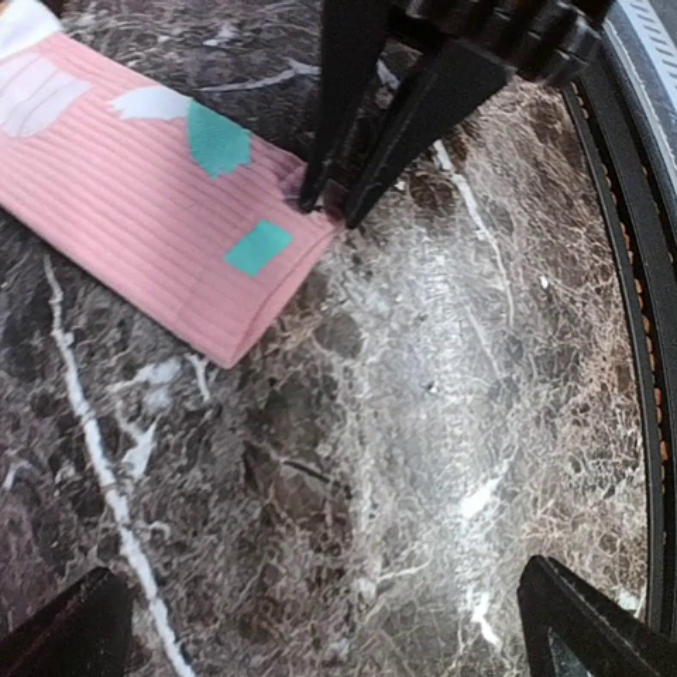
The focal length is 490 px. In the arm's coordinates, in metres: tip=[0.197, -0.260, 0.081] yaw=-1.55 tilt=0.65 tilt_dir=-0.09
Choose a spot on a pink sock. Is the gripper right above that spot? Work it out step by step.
Pink sock: pixel (144, 184)
Where the gripper would land: (310, 540)
Gap right in the picture ~ -0.062 m
Gap up in the picture ~ 0.128 m
Picture right, in the arm's axes = (cos(yaw), sin(yaw)) = (cos(-1.55), sin(-1.55)) = (0.021, -1.000)
Picture up, in the arm's axes = (-sin(yaw), cos(yaw)) = (1.000, 0.021)
Move = gap right * picture right + gap up * picture up = -0.062 * (0.021, -1.000) + 0.128 * (1.000, 0.021) = (0.127, 0.065) m
Goal = tip + move = (0.197, -0.260) + (0.127, 0.065) = (0.324, -0.195) m
Distance to move = sqrt(0.127**2 + 0.065**2) = 0.143 m
Lined up (within 0.02 m)? 0.143 >= 0.02, so no
